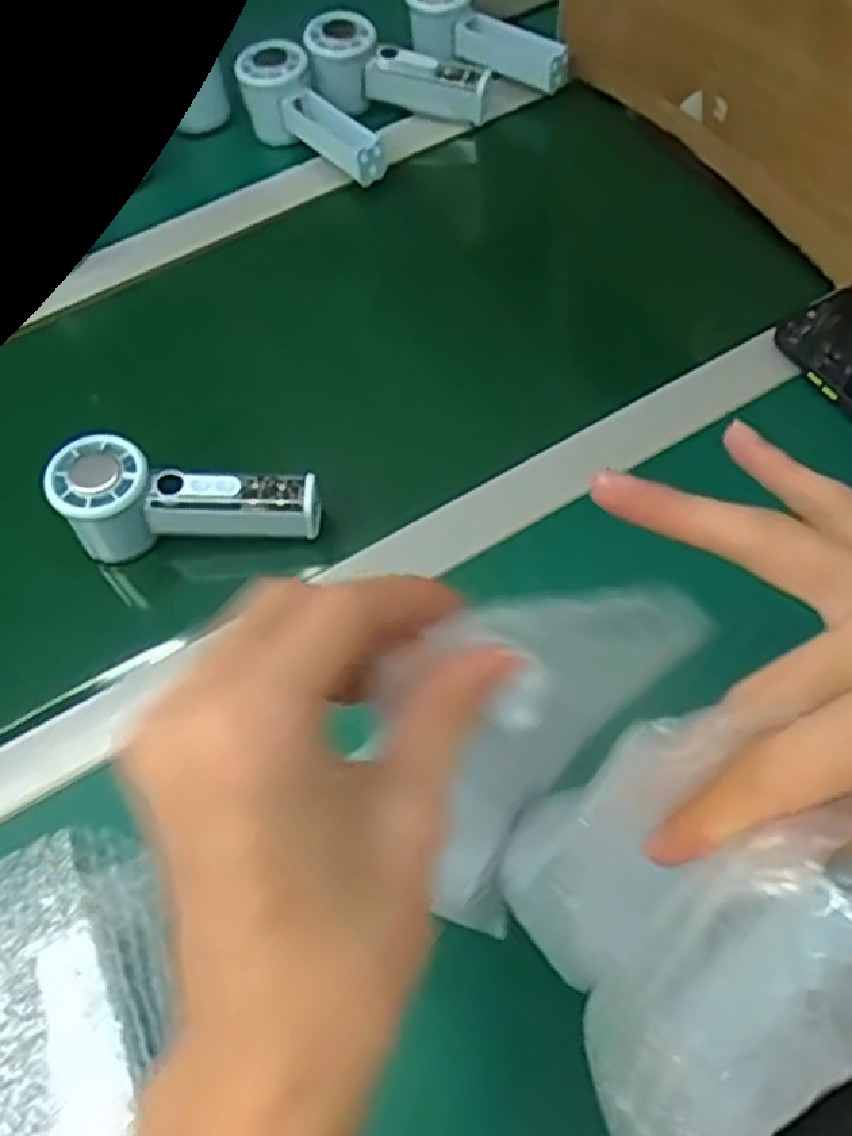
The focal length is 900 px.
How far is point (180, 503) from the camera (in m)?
0.512
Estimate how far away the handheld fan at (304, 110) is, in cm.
71.4
